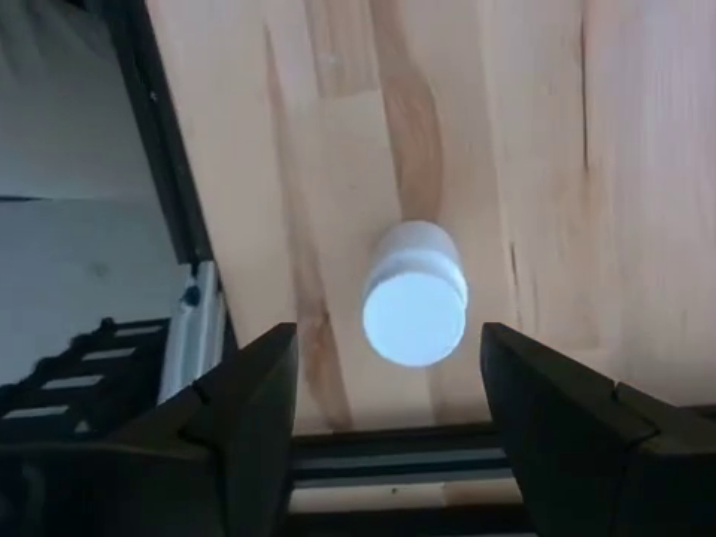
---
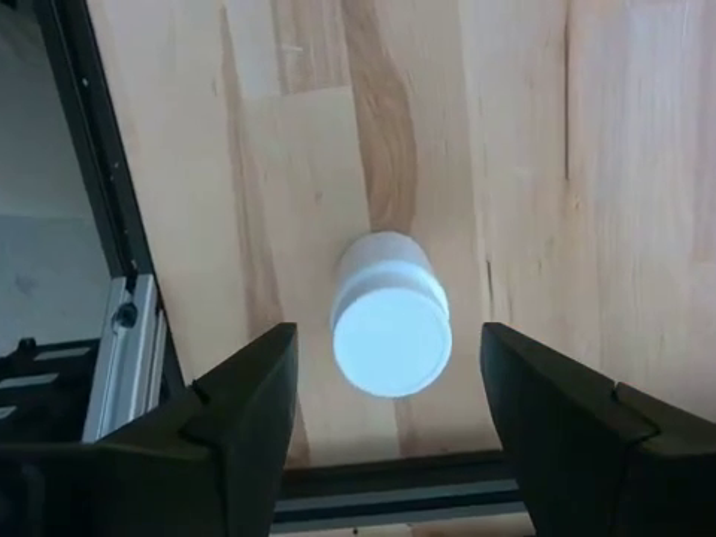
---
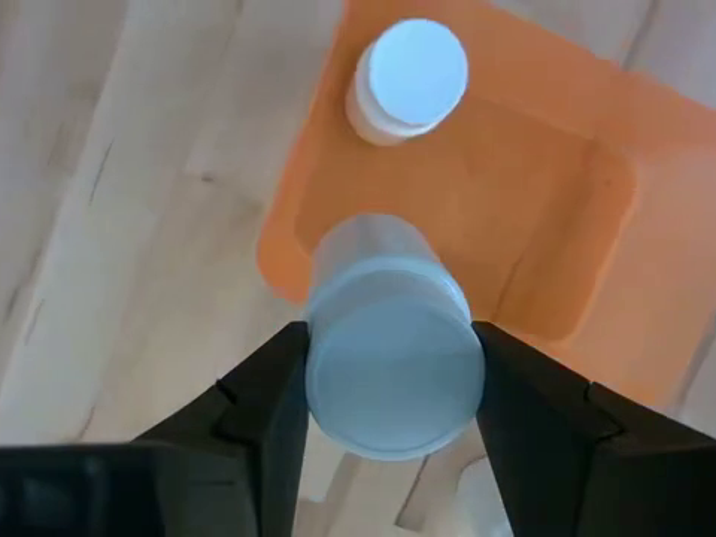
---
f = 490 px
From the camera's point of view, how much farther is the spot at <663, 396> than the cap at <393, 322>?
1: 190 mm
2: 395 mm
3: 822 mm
1: 190 mm

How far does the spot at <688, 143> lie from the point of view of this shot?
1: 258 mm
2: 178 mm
1: 258 mm

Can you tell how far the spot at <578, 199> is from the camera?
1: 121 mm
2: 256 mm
2: 256 mm

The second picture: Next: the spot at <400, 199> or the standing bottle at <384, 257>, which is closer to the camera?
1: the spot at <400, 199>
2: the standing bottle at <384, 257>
2: the standing bottle at <384, 257>

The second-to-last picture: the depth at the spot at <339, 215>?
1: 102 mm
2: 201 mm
2: 201 mm

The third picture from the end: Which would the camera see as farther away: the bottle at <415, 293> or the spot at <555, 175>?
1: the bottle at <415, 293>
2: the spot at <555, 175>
2: the spot at <555, 175>

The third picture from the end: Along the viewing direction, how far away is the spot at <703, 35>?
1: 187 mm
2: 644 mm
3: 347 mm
1: 187 mm

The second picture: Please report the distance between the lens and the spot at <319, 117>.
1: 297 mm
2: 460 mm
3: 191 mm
3: 191 mm

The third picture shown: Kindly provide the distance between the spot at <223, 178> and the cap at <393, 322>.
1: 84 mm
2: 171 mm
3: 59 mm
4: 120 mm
2: 171 mm

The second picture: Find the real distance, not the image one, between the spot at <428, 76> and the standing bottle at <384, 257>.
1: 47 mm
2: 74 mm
2: 74 mm

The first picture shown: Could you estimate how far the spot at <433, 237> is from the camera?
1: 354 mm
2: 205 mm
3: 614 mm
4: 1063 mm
2: 205 mm

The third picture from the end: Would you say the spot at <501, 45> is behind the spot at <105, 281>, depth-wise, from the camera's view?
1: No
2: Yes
1: No

